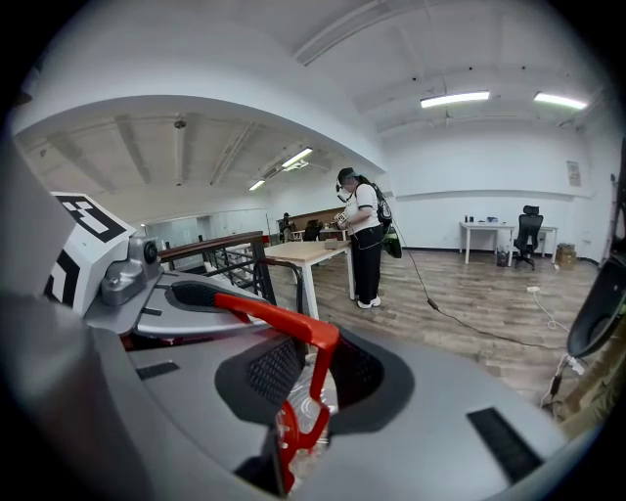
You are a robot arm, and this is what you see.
Does the point at (313, 231) appear closer to the camera than the point at (362, 241) in this picture?
[A] Yes [B] No
[B]
Does the point at (297, 291) appear closer to the camera than the point at (270, 212) in this picture?
[A] Yes [B] No
[A]
Does the point at (322, 169) appear closer to the camera than the point at (442, 183) in this picture?
[A] No [B] Yes
[A]
